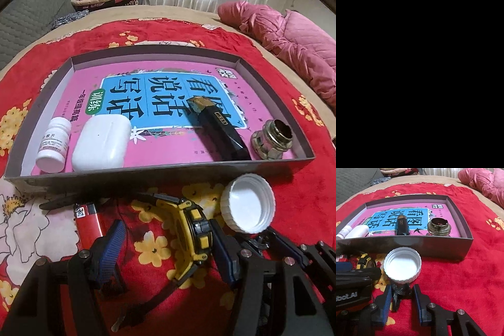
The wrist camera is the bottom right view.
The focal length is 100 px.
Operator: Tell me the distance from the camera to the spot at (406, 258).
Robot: 13.3 cm from the camera.
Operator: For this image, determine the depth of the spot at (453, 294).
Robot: That's 10.7 cm.
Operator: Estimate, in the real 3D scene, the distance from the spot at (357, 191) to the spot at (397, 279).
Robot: Approximately 121.6 cm.
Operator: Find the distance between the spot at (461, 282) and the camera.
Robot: That's 11.7 cm.
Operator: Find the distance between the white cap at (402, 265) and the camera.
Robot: Roughly 12.8 cm.
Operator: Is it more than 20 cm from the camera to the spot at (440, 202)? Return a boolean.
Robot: true
